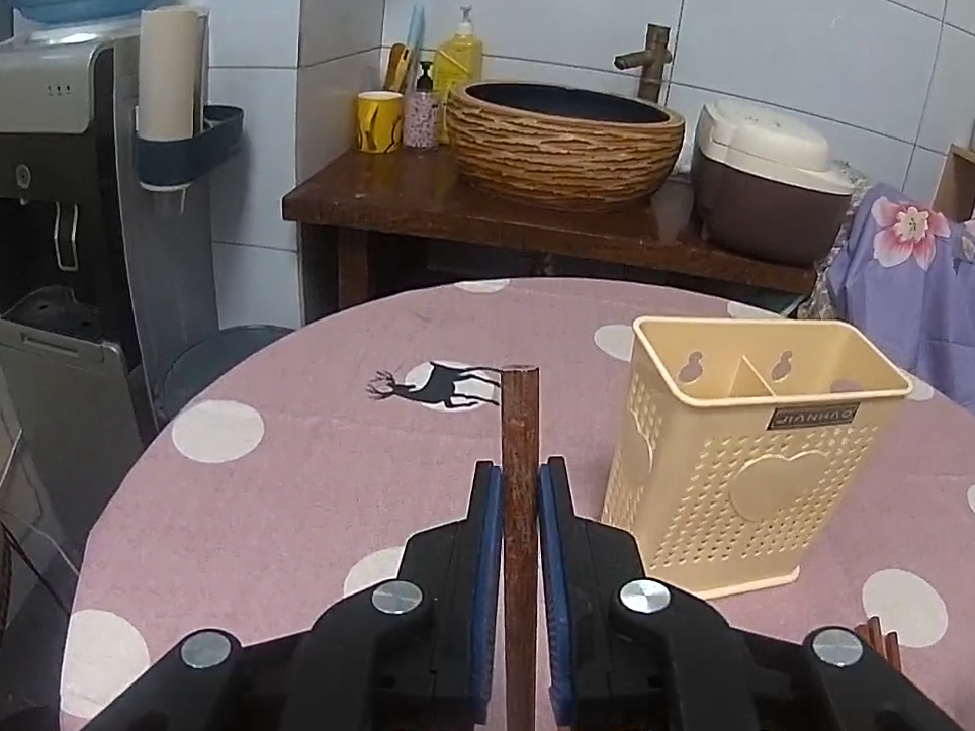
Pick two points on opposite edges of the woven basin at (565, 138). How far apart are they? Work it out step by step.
True size ≈ 35.6 cm
Opposite edges: (442, 129), (673, 167)
Size in pixels = √((673 − 442)² + (167 − 129)²) = 234 px
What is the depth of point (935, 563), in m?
0.355
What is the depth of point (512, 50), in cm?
115.2
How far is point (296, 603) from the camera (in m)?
0.298
